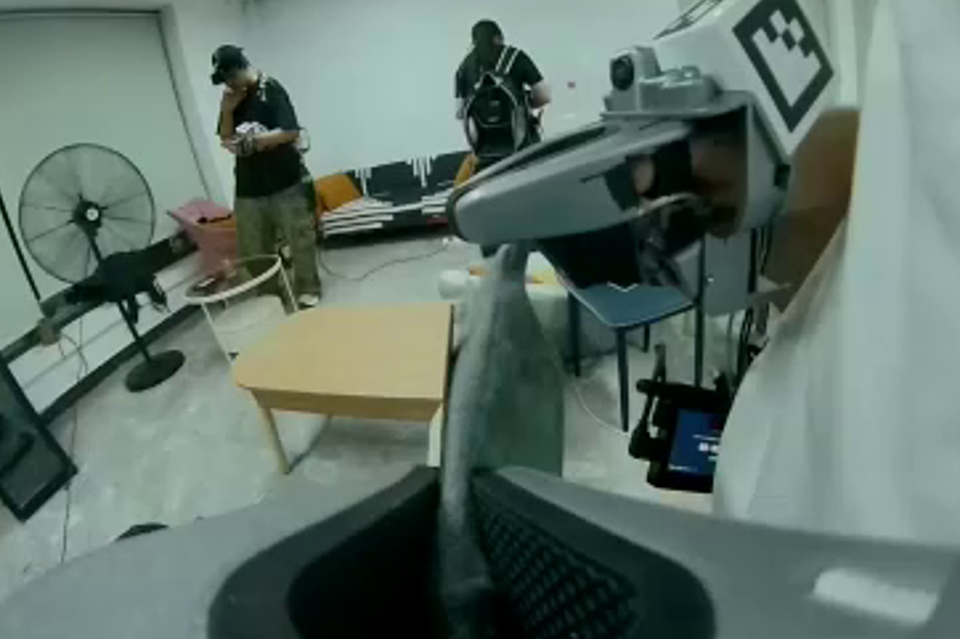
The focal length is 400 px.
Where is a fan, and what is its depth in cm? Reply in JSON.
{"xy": [86, 202], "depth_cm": 180.5}
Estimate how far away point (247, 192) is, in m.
2.355
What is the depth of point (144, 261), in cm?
263.0
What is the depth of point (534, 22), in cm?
315.4
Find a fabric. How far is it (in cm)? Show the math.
Position in the image: (274, 221)
Edge pixels: (239, 250), (316, 239)
Size in the image = sqrt((316 - 239)^2 + (250 - 239)^2) = 78 px
Real size ≈ 51.4 cm
Distance from the camera = focal length * real size / size in the image = 400 * 51.4 / 78 = 263.6 cm
